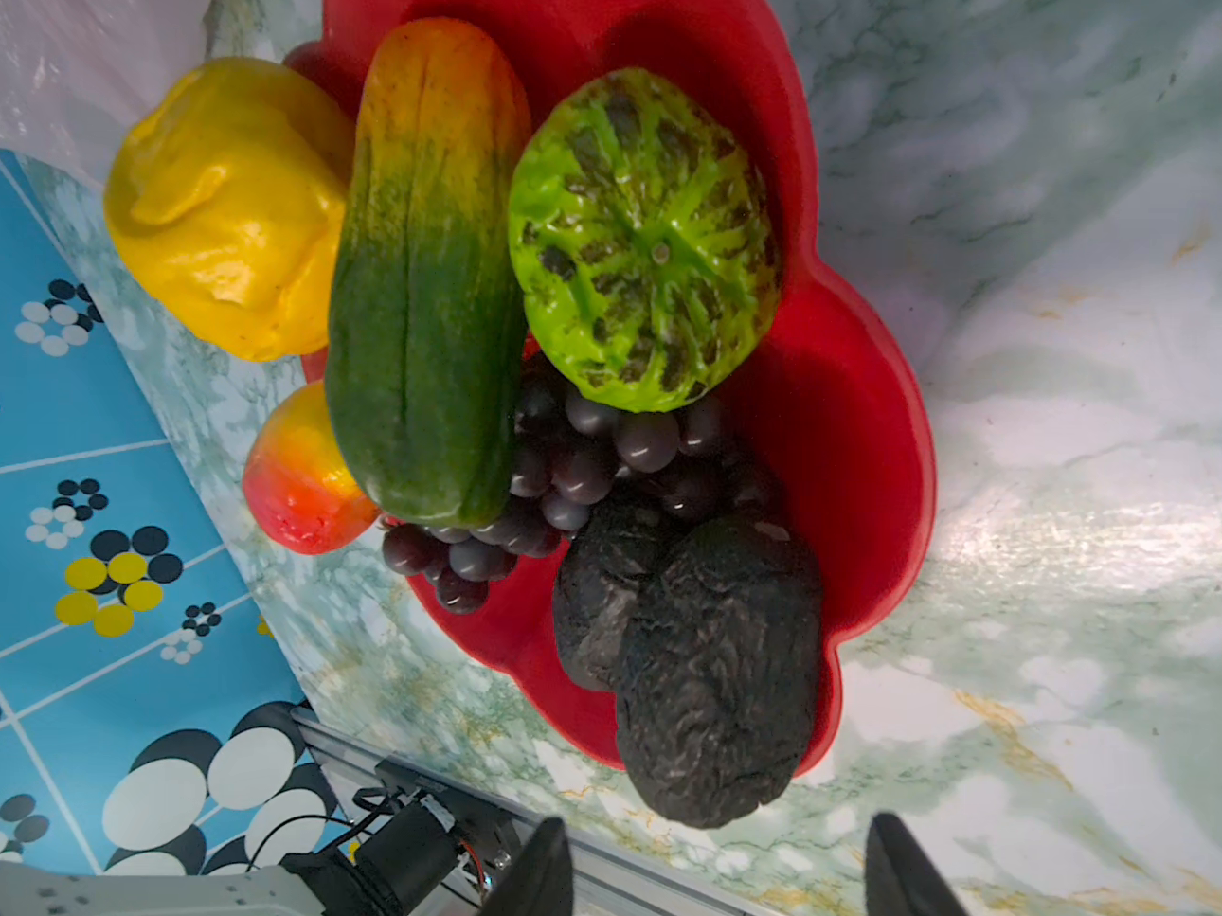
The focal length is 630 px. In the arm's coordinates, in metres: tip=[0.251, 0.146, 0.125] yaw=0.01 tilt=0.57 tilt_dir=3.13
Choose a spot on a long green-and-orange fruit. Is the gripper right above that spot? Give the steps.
Long green-and-orange fruit: at (427, 316)
Going straight down, the gripper lands at: (861, 613)
Error right in the image ≈ -0.104 m
Error up in the image ≈ 0.056 m
Image right, in the arm's axes = (cos(yaw), sin(yaw)) = (cos(0.01), sin(0.01)) = (1.000, 0.010)
Image up, in the arm's axes = (-sin(yaw), cos(yaw)) = (-0.010, 1.000)
Move = error right × image right + error up × image up = -0.104 × (1.000, 0.010) + 0.056 × (-0.010, 1.000) = (-0.105, 0.055) m
New position = tip + move = (0.251, 0.146) + (-0.105, 0.055) = (0.146, 0.201) m
Distance to move = √((-0.105)² + 0.055²) = 0.119 m
Lined up (within 0.02 m)? 0.119 ≥ 0.02, so no
